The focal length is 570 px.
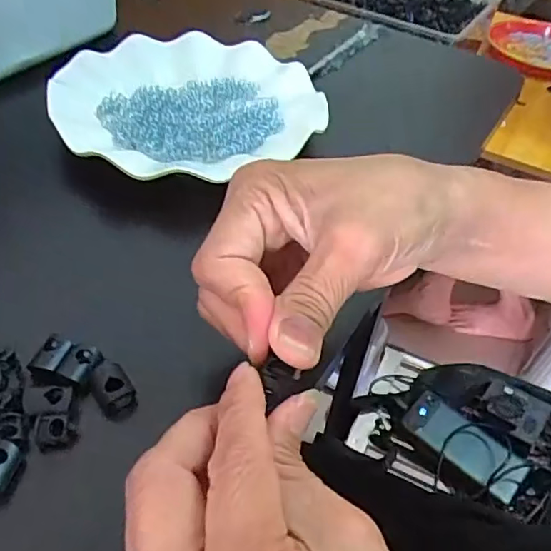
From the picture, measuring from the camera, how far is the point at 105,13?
1.711ft

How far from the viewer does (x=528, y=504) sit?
647 mm

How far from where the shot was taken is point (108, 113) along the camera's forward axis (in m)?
0.396

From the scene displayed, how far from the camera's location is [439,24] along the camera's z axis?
38.59 inches

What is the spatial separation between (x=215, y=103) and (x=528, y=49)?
871mm

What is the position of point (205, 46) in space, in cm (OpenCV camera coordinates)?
(-5.6, -18.2, 45.6)

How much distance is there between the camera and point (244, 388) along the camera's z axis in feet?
0.613

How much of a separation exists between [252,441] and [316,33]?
18.13 inches

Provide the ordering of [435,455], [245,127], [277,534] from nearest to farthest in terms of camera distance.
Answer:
[277,534] → [245,127] → [435,455]

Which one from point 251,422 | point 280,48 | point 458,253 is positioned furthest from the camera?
point 280,48

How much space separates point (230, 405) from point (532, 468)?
0.610 m

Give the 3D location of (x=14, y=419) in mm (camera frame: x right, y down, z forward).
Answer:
(-109, 60, 239)

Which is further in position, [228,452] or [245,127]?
[245,127]

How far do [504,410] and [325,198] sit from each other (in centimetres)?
58.8

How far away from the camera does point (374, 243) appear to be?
0.208 m

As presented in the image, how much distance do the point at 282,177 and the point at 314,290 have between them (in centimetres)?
4.8

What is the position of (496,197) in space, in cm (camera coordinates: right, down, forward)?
(10.0, -3.5, 25.8)

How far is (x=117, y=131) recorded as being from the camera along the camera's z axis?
38.4cm

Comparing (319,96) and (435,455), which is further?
(435,455)

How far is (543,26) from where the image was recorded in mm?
1131

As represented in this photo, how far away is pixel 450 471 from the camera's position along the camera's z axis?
0.688m

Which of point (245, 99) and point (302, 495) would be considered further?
point (245, 99)
